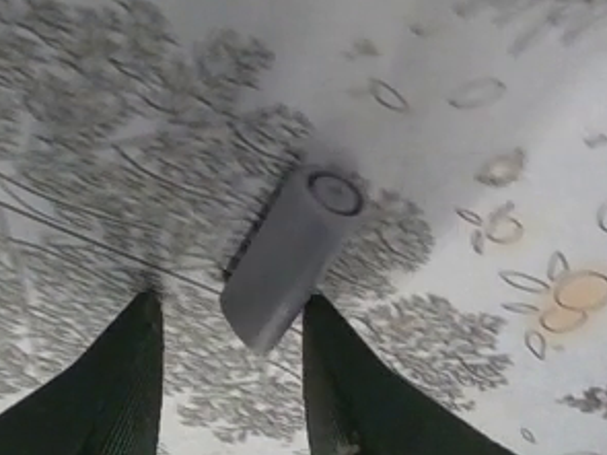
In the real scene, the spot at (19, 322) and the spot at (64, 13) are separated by 62 mm, point to point.
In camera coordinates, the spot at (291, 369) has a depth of 167 mm.
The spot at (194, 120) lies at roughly 121 mm from the camera.
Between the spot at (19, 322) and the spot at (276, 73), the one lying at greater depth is the spot at (19, 322).
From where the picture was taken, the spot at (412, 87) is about 122 mm away.
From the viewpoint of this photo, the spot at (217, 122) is 122 mm away.
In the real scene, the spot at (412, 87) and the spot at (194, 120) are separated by 30 mm, point to point.
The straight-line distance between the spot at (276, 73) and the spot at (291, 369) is 68 mm.
